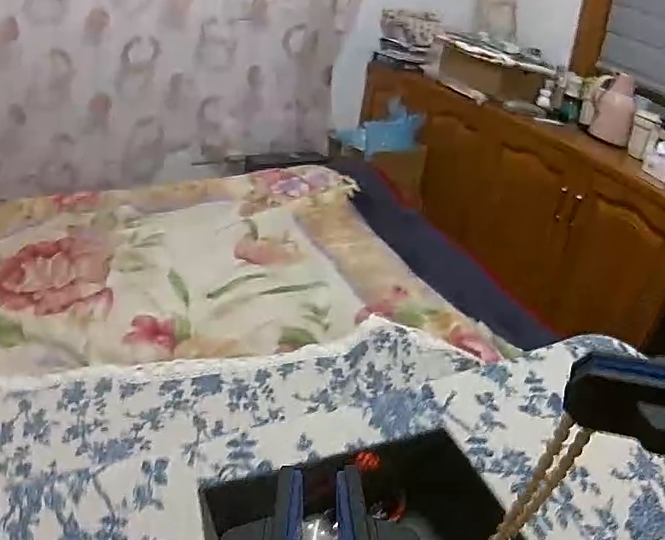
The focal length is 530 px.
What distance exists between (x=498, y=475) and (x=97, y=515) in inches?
9.48

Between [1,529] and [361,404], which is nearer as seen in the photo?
[1,529]

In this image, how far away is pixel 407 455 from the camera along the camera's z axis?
25.0cm

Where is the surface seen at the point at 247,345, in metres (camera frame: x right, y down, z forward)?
(-0.132, 0.117, 0.807)

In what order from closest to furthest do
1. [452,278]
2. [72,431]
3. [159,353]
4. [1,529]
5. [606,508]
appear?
1. [1,529]
2. [606,508]
3. [72,431]
4. [159,353]
5. [452,278]

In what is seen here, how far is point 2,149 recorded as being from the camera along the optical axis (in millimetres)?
1603

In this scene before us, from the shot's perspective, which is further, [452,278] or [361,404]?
[452,278]

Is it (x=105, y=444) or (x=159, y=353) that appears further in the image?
(x=159, y=353)

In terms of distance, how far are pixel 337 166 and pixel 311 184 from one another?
0.715ft

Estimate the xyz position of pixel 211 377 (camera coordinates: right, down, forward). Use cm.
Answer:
(-16.8, 14.7, 70.3)

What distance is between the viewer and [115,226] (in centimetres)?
110.0

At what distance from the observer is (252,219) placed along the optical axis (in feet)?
3.907

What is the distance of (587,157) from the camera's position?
4.499 feet

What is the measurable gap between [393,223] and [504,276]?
24.88 inches

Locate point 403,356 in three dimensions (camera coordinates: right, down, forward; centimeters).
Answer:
(10.0, 12.0, 72.7)

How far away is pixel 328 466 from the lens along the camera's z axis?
0.758 ft

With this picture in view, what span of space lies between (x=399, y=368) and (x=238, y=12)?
1.632m

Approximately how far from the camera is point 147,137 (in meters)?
1.890

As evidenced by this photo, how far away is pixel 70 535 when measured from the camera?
225mm

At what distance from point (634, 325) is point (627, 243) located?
0.228 metres

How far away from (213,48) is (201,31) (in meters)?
0.084

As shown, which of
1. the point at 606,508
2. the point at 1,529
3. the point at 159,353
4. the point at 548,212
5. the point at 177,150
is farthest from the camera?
the point at 177,150

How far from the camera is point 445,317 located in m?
0.934
